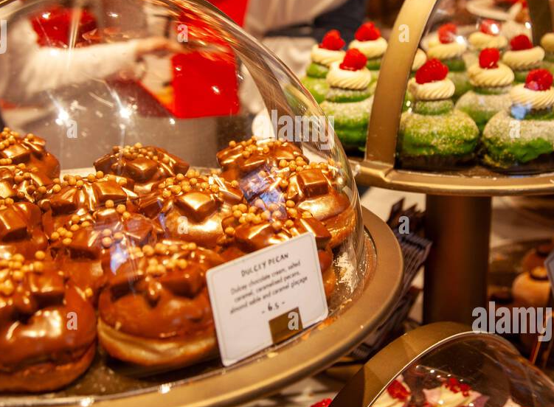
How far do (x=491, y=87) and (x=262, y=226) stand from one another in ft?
2.97

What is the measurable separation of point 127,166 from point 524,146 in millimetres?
834

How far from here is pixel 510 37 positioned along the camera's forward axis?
2.07 metres

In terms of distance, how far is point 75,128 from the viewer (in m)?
1.43

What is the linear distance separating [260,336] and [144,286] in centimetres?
17

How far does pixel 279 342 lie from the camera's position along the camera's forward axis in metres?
1.07

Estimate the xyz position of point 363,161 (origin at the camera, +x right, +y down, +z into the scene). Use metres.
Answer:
(0.18, -0.09, 1.66)

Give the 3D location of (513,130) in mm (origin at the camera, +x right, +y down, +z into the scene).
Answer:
(499, -155, 1673)

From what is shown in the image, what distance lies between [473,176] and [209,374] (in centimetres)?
85

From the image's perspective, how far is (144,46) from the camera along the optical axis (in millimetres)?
1376

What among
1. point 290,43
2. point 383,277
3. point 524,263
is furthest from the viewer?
point 290,43

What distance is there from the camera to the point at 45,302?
40.4 inches

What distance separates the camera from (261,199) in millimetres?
1248

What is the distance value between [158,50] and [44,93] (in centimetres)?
24

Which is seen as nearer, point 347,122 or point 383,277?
point 383,277

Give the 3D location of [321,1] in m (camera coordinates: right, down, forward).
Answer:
(0.18, -0.81, 3.17)

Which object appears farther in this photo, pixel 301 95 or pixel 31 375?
pixel 301 95

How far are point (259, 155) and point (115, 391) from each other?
49 cm

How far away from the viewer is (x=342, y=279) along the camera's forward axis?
1.24m

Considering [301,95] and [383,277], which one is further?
[301,95]

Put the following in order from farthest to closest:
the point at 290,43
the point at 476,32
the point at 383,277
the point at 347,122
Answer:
the point at 290,43
the point at 476,32
the point at 347,122
the point at 383,277

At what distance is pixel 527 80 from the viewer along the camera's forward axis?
176 centimetres

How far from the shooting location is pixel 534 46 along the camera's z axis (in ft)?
6.55
